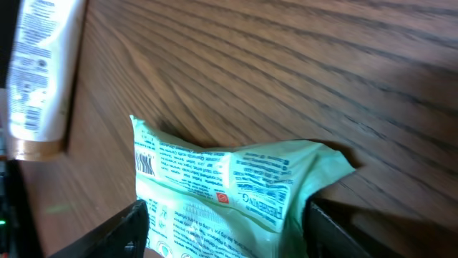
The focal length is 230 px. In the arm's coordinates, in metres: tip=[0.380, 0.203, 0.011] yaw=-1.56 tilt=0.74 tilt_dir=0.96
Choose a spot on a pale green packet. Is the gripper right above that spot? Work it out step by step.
Pale green packet: at (229, 172)
Where the gripper would land: (233, 209)
Error right in the image ≈ -0.001 m
Error up in the image ≈ 0.016 m
Image right, in the arm's axes = (cos(yaw), sin(yaw)) = (cos(-1.56), sin(-1.56)) = (0.011, -1.000)
Image up, in the arm's axes = (-sin(yaw), cos(yaw)) = (1.000, 0.011)
Move = error right × image right + error up × image up = -0.001 × (0.011, -1.000) + 0.016 × (1.000, 0.011) = (0.016, 0.001) m
New position = tip + move = (0.380, 0.203) + (0.016, 0.001) = (0.396, 0.204) m
Length of the move = √(0.016² + 0.001²) = 0.016 m
Lined up (within 0.02 m)? 0.016 < 0.02, so yes
